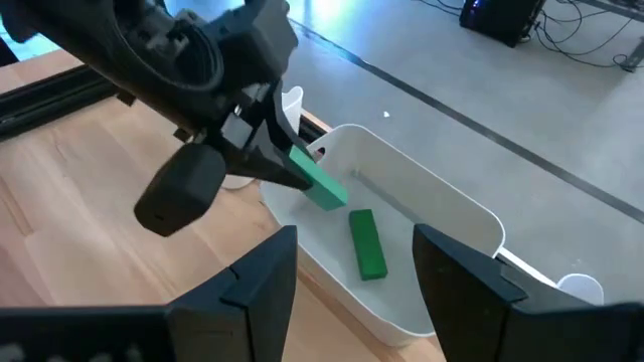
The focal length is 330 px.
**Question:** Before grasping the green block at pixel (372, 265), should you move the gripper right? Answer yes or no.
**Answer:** yes

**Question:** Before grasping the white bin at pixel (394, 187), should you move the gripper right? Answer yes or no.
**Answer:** yes

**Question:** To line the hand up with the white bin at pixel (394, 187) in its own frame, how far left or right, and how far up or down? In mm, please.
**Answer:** 64 mm right, 81 mm down

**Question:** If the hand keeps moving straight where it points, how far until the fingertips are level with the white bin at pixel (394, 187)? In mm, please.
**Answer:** around 249 mm

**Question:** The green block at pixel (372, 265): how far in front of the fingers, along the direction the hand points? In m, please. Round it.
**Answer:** around 0.18 m

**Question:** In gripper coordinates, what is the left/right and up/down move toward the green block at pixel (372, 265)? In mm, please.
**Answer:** 33 mm right, 137 mm down

